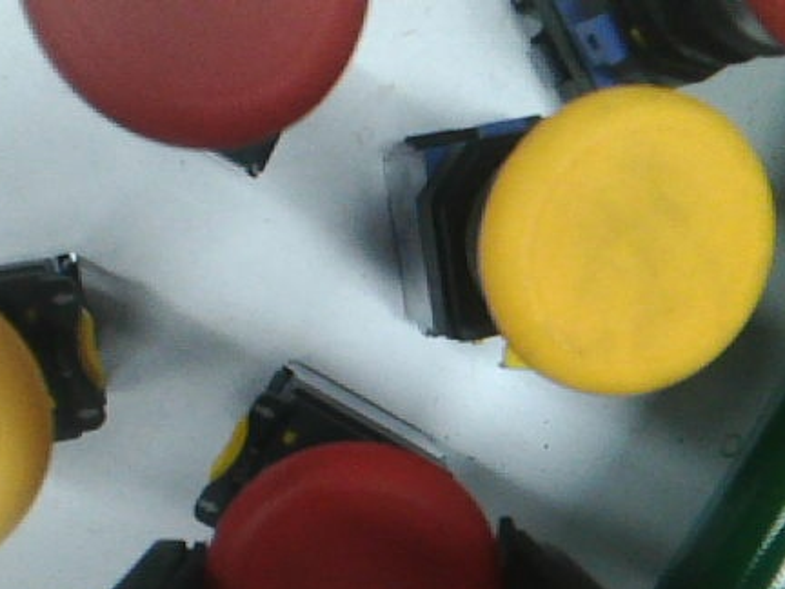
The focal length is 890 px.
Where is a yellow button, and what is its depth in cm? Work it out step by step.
Pixel: (626, 235)
Edge pixels: (589, 390), (664, 89)
Apparent size = √((664 - 589)² + (390 - 89)²) = 310 px
Physical size ≈ 3.8 cm
Depth = focal length × physical size / apparent size = 890 × 3.8 / 310 = 10.9 cm
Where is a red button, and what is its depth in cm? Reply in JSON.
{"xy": [355, 580], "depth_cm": 11.6}
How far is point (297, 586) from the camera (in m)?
0.115
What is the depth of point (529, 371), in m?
0.192
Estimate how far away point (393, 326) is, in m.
0.185
